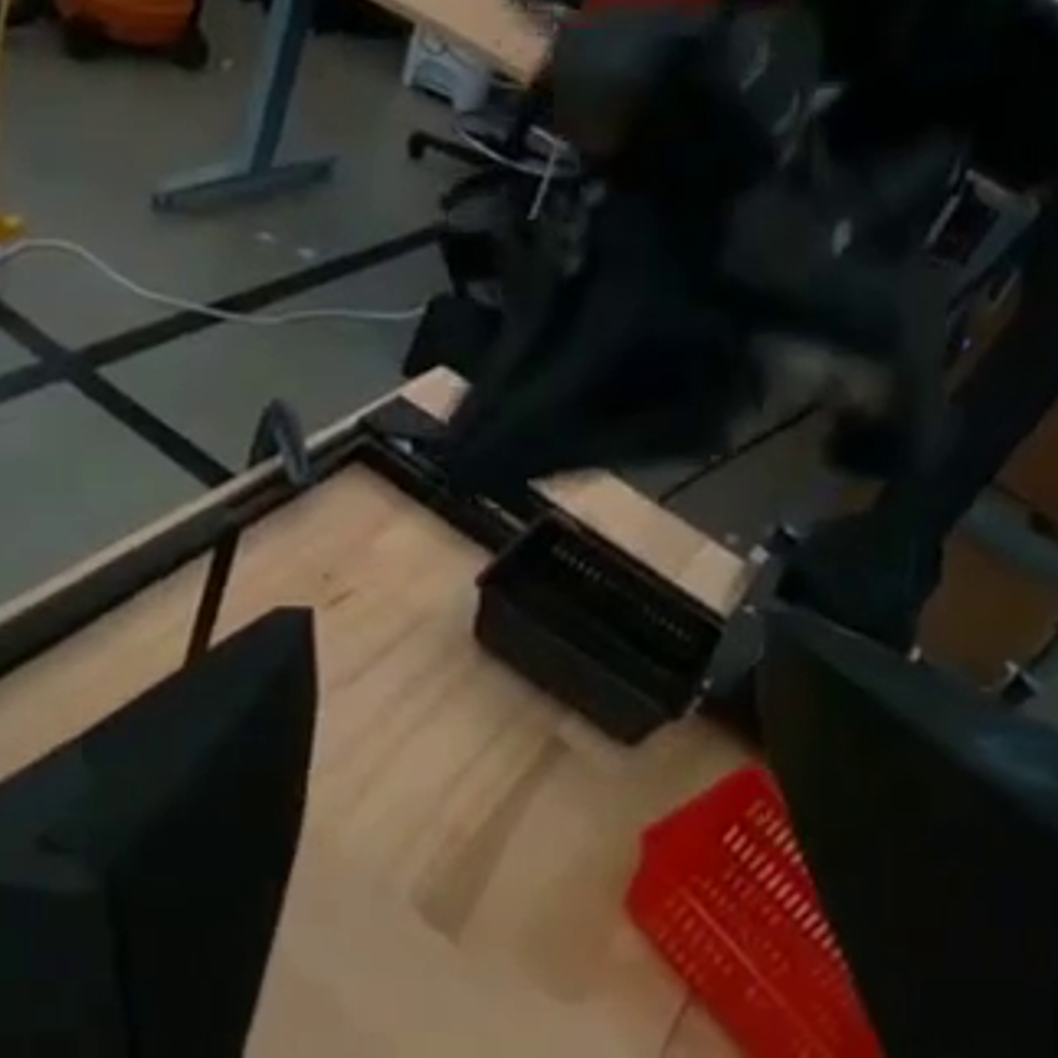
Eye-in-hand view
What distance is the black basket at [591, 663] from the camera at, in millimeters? approx. 668 mm
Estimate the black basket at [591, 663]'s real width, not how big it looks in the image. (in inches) approx. 6.2 in
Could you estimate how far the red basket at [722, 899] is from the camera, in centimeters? approx. 55.9 cm
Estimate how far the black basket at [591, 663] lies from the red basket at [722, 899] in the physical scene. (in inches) approx. 6.4 in
